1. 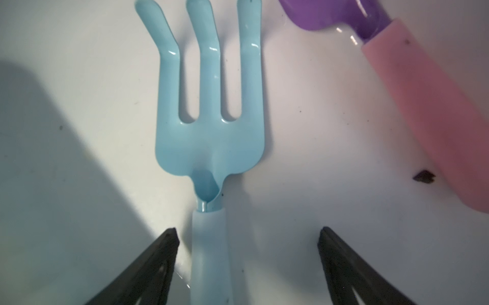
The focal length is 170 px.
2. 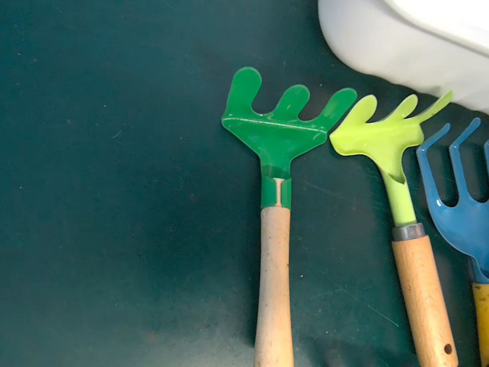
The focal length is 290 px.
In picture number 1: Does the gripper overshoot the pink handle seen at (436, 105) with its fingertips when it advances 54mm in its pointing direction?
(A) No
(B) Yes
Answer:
B
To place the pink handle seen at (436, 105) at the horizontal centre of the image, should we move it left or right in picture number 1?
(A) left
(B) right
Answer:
A
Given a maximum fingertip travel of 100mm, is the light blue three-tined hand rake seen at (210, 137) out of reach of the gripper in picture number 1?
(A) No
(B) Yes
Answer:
A
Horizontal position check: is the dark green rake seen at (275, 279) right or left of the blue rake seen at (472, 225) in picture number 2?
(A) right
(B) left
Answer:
B
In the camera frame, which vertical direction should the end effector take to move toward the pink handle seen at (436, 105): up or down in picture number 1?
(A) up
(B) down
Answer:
A
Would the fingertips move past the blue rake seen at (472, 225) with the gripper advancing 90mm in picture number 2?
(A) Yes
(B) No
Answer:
B
